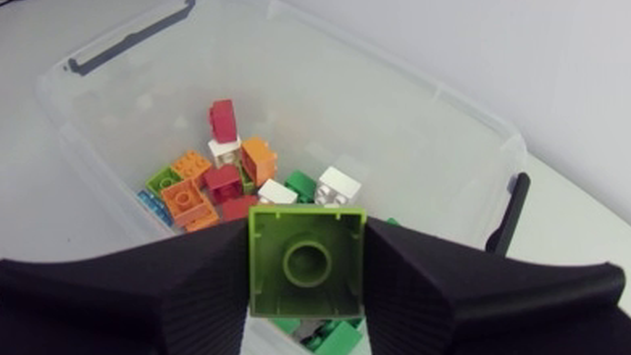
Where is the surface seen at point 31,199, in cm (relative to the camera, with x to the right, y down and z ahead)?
(-31.5, 3.6, 32.1)

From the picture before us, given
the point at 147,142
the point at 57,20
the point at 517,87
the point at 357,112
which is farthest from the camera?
the point at 57,20

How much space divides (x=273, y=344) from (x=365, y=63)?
189 mm

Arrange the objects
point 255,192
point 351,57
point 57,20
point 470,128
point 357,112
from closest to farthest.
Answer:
point 470,128 → point 351,57 → point 357,112 → point 255,192 → point 57,20

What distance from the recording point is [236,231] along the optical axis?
0.274 feet

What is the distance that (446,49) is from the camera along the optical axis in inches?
17.67

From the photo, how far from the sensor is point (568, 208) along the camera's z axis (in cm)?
39.7

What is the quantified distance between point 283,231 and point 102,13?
0.647 metres

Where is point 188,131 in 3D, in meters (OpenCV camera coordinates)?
(-0.126, -0.043, 0.346)

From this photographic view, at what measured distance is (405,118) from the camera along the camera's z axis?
249 mm

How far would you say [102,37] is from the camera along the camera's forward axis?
21.9 cm

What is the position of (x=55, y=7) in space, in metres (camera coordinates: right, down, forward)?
(-0.522, -0.319, 0.537)

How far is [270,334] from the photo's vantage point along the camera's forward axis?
0.416 ft

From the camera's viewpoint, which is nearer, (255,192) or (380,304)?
(380,304)

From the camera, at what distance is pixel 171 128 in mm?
325

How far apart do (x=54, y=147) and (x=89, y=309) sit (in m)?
0.435

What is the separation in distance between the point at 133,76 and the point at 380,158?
8.17 inches

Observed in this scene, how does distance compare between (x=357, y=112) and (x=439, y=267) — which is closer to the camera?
(x=439, y=267)

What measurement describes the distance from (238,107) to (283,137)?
0.186 ft

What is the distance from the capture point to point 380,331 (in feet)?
0.260

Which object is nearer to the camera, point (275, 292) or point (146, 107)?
point (275, 292)

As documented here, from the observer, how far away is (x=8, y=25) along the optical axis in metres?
0.498

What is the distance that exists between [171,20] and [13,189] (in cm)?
28.3
